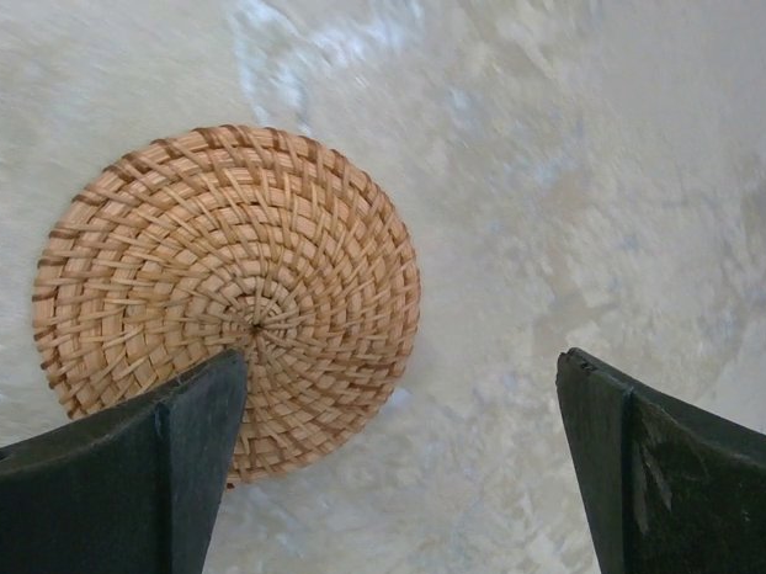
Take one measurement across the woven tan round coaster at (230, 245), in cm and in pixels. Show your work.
True span ≈ 10.6 cm
Opposite edges: (58, 223), (404, 367)
Span in pixels = √((404 − 58)² + (367 − 223)²) = 375 px
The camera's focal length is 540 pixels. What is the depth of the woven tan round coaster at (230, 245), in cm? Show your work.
Depth = focal length × true span ÷ span in pixels = 540 × 10.6 ÷ 375 = 15.3 cm
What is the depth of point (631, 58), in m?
0.20
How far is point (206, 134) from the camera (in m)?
0.14
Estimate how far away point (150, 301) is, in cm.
14.2
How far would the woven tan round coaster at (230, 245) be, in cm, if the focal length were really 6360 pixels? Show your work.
Depth = focal length × true span ÷ span in pixels = 6360 × 10.6 ÷ 375 = 179.8 cm
